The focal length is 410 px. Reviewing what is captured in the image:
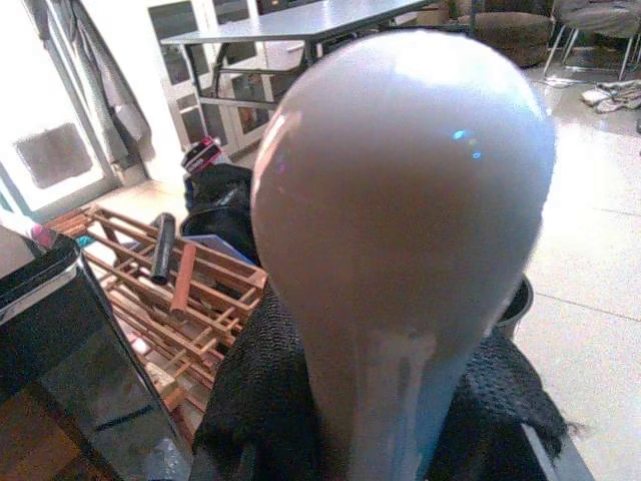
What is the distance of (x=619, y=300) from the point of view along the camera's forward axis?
1045mm

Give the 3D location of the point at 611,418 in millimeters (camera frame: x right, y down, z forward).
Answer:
(564, 344, 803)

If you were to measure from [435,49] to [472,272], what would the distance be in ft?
0.11

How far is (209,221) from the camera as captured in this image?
37.15 inches

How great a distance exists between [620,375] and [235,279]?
0.84 metres

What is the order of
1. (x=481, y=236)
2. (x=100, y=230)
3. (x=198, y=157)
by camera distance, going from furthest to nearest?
(x=198, y=157)
(x=100, y=230)
(x=481, y=236)

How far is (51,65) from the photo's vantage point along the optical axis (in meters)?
1.66

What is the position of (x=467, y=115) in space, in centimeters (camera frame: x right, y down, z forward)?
(2.0, -1.8, 5.8)

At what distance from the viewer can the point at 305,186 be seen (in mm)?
60

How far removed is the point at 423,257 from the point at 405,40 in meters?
0.03

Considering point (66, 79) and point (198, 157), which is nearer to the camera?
point (198, 157)

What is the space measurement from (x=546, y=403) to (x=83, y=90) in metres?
2.05

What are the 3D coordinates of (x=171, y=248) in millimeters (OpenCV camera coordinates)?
(-260, 9, 697)

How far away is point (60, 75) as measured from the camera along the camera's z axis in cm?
167.6

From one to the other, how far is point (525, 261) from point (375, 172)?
30mm

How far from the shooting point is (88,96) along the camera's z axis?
1686 millimetres

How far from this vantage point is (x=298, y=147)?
60 millimetres

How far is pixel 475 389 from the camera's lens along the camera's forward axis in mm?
64

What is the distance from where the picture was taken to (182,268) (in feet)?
2.09

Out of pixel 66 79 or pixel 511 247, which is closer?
pixel 511 247

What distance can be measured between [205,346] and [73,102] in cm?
168.0

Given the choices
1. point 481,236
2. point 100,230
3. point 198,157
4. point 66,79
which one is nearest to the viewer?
point 481,236

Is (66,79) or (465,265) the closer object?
(465,265)
